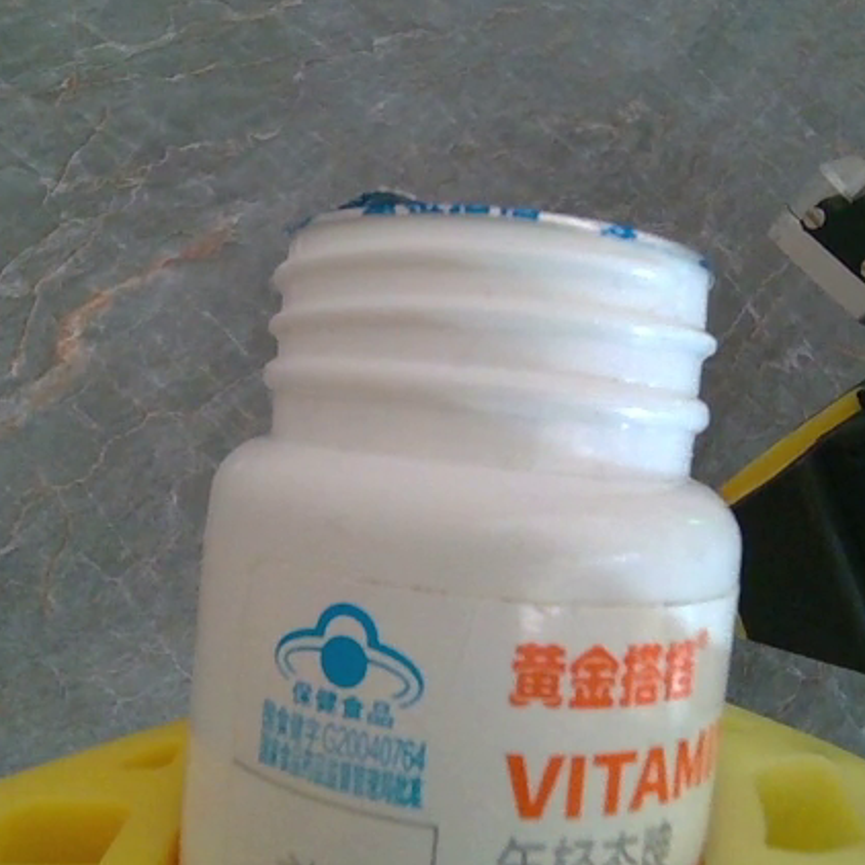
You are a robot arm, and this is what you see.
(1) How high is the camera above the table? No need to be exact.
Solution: The camera is at 238 millimetres.
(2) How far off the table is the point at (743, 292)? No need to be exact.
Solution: Its height is 0 millimetres.
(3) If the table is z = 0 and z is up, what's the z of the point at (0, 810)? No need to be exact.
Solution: Its height is 159 millimetres.
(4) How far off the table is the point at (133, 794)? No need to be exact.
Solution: It's 159 millimetres up.
